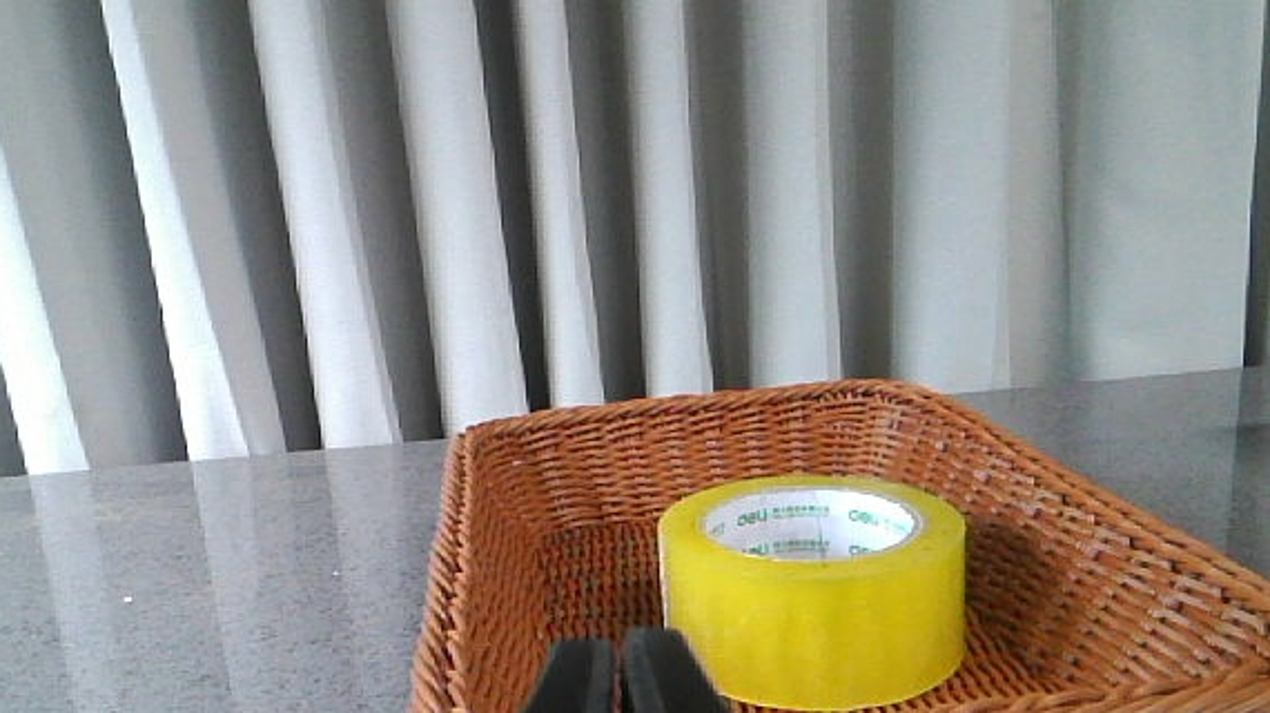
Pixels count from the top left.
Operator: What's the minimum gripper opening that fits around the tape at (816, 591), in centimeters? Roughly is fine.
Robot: Looks like 10 cm.
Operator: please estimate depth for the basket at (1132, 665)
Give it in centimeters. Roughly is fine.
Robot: About 34 cm from the camera.
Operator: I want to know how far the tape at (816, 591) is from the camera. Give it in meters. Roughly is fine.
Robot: 0.35 m from the camera.
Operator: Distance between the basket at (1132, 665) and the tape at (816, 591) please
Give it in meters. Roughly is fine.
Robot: Straight line: 0.10 m.
